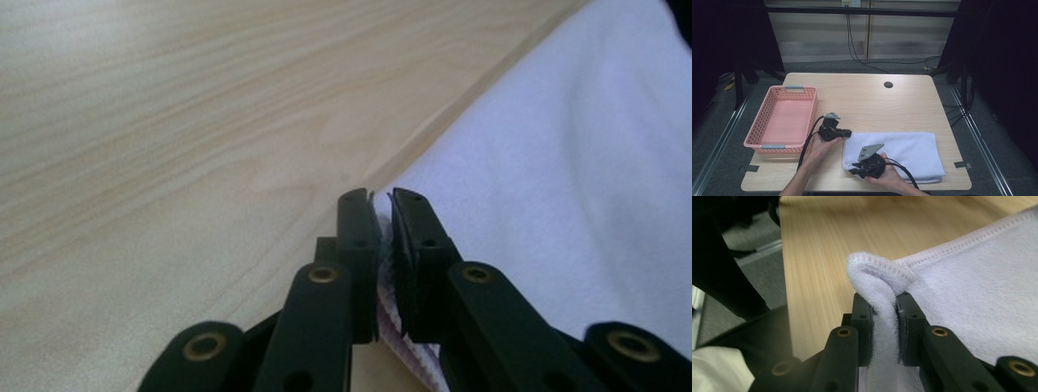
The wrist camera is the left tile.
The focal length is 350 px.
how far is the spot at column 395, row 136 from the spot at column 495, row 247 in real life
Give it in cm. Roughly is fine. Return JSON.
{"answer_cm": 6}
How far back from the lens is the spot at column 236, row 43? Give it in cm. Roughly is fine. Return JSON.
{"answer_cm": 15}
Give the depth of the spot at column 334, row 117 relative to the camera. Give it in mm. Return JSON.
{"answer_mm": 152}
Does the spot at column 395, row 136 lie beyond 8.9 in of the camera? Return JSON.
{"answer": false}
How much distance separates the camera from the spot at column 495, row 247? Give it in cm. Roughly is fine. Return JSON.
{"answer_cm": 13}
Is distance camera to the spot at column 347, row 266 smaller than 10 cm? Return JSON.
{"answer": true}
